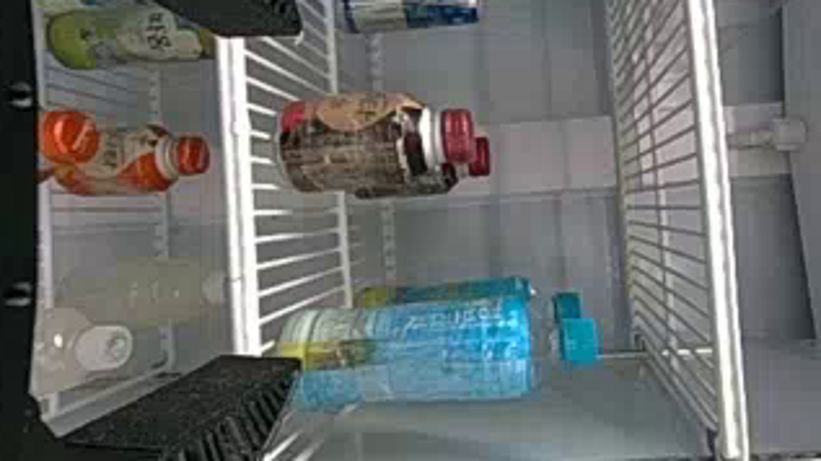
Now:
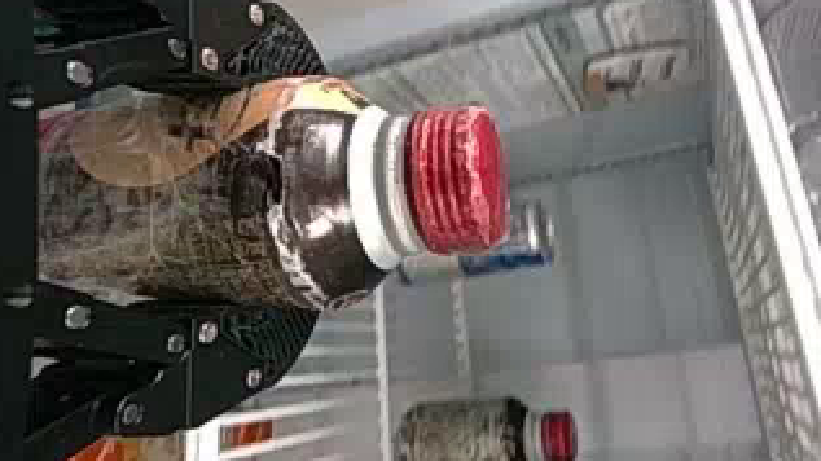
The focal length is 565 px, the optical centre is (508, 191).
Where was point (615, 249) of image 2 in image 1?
[518, 37]
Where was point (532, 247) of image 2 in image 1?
[470, 1]
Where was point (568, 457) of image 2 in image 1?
[485, 169]
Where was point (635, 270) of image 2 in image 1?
[534, 55]
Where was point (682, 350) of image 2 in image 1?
[565, 119]
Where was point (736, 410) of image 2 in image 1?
[601, 163]
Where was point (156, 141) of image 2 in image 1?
out of view
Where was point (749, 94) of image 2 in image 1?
out of view
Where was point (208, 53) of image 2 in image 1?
out of view
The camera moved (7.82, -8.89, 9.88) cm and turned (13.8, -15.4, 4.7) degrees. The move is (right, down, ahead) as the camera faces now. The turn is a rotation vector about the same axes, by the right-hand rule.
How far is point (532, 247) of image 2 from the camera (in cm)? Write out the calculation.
In image 1: (470, 1)
Lens distortion: small
Corrected for the turn = (470, 1) rotated by (-13.8, 15.4, -4.7) degrees = (613, 140)
Shift in y = 140 - 247 = -107 px
Pixels from centre = 140 - 191 = -51 px
Depth = (focal length × move down - pixels from centre × move ahead) / shift = (565 × (-8.89) - (-51) × 9.88) / (-107) = (-5022.85 - (-503.88)) / (-107) = -4518.97 / (-107) = 42.2 cm
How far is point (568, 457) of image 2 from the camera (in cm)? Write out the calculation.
In image 1: (485, 169)
Lens distortion: small
Corrected for the turn = (485, 169) rotated by (-13.8, 15.4, -4.7) degrees = (645, 304)
Shift in y = 304 - 457 = -153 px
Pixels from centre = 304 - 191 = 113 px
Depth = (focal length × move down - pixels from centre × move ahead) / shift = (565 × (-8.89) - 113 × 9.88) / (-153) = (-5022.85 - 1116.44) / (-153) = -6139.29 / (-153) = 40.1 cm
